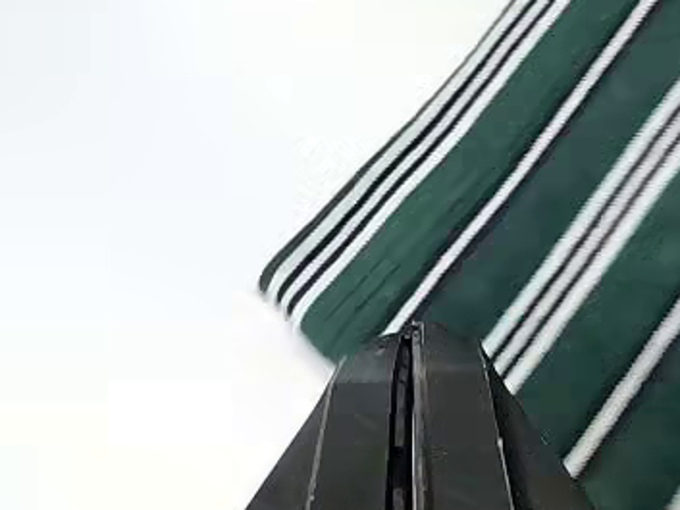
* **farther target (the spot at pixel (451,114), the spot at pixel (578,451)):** the spot at pixel (451,114)
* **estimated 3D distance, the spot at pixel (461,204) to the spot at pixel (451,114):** 2.9 cm
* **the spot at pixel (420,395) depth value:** 6.9 cm
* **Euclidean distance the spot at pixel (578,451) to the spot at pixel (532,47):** 10.8 cm
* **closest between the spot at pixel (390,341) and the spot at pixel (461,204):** the spot at pixel (390,341)
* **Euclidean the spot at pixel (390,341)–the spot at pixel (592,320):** 5.6 cm
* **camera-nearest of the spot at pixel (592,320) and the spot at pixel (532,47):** the spot at pixel (592,320)
